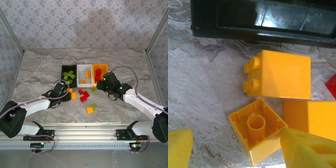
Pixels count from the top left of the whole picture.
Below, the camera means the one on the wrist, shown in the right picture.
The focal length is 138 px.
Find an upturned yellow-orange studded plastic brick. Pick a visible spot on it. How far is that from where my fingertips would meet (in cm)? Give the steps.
Where the fingertips would meet: pixel (236, 135), depth ≈ 9.3 cm
Upturned yellow-orange studded plastic brick: pixel (257, 131), depth ≈ 9.5 cm
Ahead = object depth - fingertip depth = 9.5 - 9.3 = 0.2 cm
Right of the fingertips ≈ 1.5 cm
Down from the fingertips ≈ -0.2 cm
Straight-line distance = sqrt(ahead^2 + right^2 + down^2) = sqrt(0.2^2 + 1.5^2 + (-0.2)^2) = 1.5 cm
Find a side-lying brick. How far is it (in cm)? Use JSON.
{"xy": [282, 74], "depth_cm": 9.4}
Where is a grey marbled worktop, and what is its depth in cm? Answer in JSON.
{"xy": [173, 77], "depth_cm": 10.8}
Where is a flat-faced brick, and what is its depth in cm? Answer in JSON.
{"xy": [315, 117], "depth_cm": 9.8}
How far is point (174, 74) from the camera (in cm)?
10.8
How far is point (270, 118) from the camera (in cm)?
10.7
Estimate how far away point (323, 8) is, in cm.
9.3
